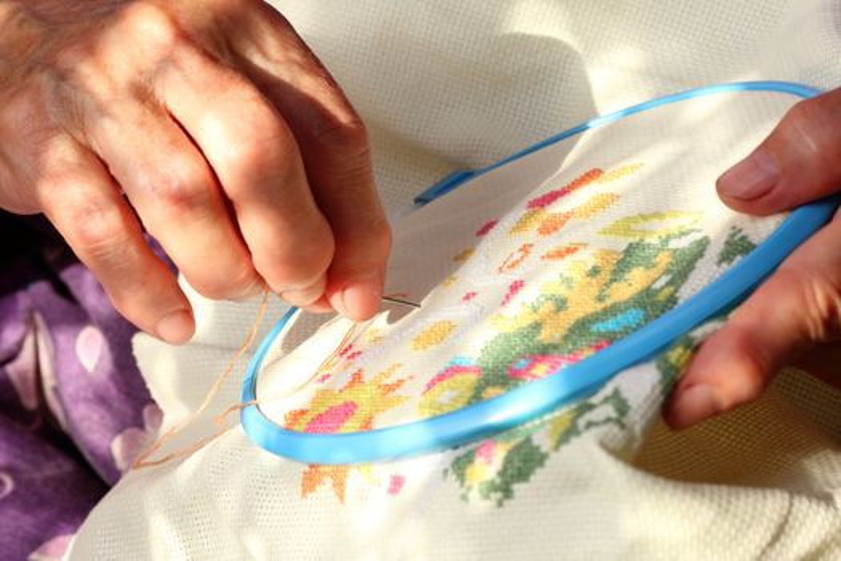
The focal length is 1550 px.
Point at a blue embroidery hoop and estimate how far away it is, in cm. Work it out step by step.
Position in the image: (563, 380)
Opposite edges: (289, 457), (836, 202)
Size in pixels = √((836 − 289)² + (457 − 202)²) = 604 px
True size ≈ 15.5 cm
Depth = focal length × true size / size in pixels = 1550 × 15.5 / 604 = 39.8 cm
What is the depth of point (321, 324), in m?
0.544
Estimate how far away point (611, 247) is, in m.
0.440
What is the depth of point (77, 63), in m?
0.472
